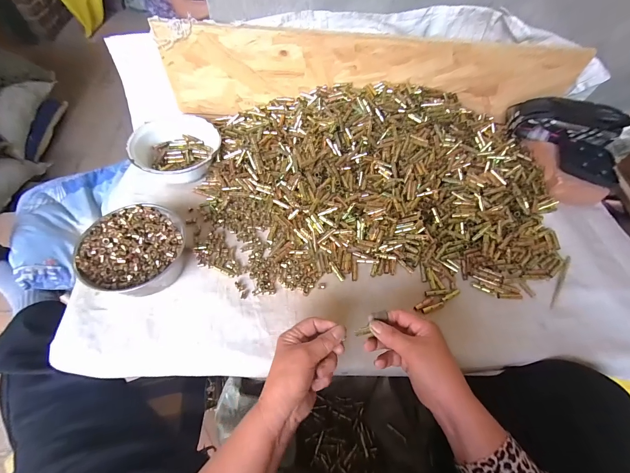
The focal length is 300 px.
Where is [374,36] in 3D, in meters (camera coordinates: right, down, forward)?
(0.117, -0.389, 0.583)

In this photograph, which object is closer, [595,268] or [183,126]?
[595,268]

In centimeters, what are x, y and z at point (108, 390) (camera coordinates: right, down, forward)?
(-31.8, 23.7, 46.1)

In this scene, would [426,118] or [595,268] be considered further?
[426,118]

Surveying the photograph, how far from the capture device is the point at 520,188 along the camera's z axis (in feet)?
2.001

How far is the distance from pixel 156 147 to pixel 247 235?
301 mm

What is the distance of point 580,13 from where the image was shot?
23.77 inches

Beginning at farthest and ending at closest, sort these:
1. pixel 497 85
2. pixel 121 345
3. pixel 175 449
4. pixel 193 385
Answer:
pixel 497 85
pixel 193 385
pixel 175 449
pixel 121 345

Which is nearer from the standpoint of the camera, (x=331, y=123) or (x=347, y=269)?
(x=347, y=269)

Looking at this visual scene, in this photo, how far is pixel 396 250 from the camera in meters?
0.540

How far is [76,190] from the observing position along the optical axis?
767mm

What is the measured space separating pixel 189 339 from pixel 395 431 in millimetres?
393

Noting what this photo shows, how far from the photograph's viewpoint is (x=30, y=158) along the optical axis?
138.9cm

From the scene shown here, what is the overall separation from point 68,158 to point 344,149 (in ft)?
5.308

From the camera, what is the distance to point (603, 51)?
643 mm

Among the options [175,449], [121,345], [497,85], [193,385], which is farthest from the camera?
[497,85]

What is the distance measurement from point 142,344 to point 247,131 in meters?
0.447

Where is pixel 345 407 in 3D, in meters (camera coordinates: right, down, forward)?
(0.060, 0.340, 0.595)

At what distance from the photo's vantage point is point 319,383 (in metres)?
0.360

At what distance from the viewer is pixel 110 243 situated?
472 millimetres

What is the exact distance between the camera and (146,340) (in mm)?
449

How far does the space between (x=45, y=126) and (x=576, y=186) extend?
208.6 centimetres

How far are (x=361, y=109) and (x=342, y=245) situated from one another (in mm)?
313
